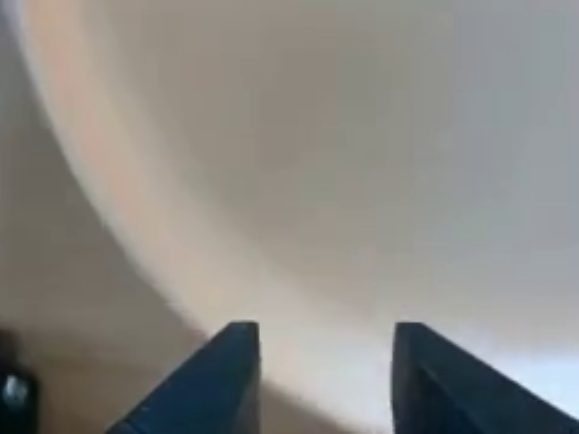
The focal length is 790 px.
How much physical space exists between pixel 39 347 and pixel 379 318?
0.20m

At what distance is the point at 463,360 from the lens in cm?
9.2

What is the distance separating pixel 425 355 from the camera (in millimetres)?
94

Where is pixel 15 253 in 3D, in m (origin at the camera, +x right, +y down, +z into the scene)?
(-0.113, 0.015, 0.318)

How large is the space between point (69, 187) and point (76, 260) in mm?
32

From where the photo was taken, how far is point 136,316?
1.101 feet

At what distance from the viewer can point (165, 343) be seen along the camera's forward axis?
1.121ft

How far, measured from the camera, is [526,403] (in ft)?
0.26

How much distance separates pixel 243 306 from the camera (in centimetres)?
17.9

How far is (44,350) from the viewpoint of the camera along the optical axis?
33.5 centimetres

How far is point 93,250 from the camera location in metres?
0.32

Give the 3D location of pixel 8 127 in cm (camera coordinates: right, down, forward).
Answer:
(-10.8, -3.4, 29.8)

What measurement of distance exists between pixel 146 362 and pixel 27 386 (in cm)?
5.3

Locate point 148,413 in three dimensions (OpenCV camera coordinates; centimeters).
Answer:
(-1.4, 1.9, 7.5)

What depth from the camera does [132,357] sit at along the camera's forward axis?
342 millimetres
